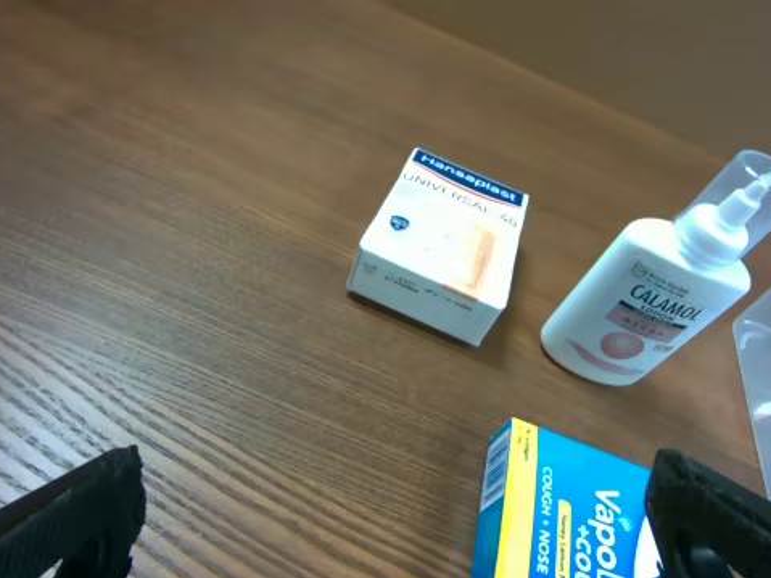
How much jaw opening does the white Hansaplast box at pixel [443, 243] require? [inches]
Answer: Best guess: 3.1 inches.
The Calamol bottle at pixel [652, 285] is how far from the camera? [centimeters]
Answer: About 23.9 centimeters from the camera.
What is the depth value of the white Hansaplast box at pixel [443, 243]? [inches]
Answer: 10.9 inches, roughly.
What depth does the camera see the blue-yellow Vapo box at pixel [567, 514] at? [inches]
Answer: Maybe 8.1 inches.
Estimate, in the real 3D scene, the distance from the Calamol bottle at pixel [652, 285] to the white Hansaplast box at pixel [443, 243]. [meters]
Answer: My estimate is 0.103 meters.
